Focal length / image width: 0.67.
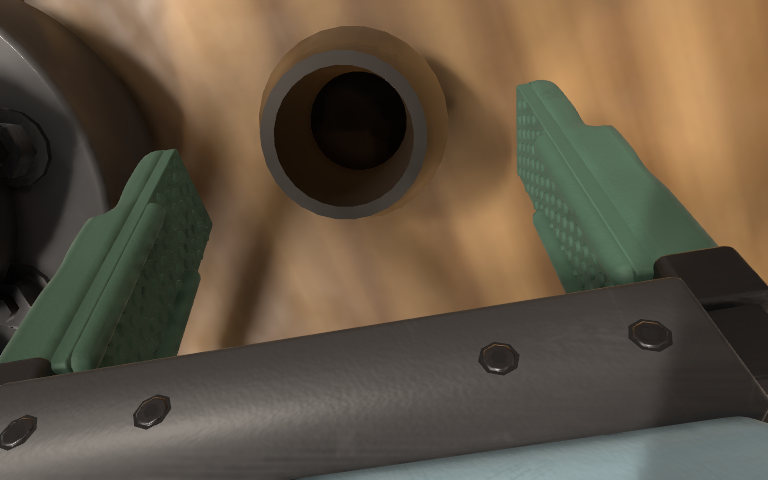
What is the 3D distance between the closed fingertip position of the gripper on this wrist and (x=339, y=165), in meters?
0.07

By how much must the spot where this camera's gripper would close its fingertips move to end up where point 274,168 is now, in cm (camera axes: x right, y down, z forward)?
(-2.3, 0.3, -0.1)

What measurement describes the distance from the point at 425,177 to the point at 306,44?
0.186 feet

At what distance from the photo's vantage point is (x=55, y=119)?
17.0 cm

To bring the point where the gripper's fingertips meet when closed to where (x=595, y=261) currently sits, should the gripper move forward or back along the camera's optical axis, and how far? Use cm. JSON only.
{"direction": "back", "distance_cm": 5.2}

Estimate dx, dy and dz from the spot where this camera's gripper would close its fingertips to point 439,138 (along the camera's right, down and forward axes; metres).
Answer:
(0.027, -0.009, 0.017)

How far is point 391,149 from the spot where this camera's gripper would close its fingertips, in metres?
0.07

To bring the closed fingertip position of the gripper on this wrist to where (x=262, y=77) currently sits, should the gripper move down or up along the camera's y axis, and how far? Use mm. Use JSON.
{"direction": "up", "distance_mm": 42}

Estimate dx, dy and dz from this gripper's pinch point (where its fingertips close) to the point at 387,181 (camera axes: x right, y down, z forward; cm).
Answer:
(1.0, 0.4, 1.7)

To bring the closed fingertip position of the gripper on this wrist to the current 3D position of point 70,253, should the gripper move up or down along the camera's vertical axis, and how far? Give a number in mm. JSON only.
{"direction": "down", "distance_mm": 26}

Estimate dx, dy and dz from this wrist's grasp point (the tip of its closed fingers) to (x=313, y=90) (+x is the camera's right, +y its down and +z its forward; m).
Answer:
(-0.017, -0.032, 0.040)

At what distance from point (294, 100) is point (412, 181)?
48 mm

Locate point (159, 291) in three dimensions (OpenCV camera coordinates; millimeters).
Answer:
(-53, 12, 123)

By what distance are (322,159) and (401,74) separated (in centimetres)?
7.4

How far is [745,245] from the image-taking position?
8.95 inches

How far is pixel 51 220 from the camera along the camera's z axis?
0.18 m

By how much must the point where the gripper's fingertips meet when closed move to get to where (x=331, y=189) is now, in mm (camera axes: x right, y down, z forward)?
(-8, 7, 22)

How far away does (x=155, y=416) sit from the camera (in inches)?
2.50

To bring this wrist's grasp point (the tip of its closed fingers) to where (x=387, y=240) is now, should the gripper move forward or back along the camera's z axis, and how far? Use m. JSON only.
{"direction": "forward", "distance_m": 0.077}

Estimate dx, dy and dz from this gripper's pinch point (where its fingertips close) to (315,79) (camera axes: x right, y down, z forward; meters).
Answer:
(-0.013, -0.029, 0.018)
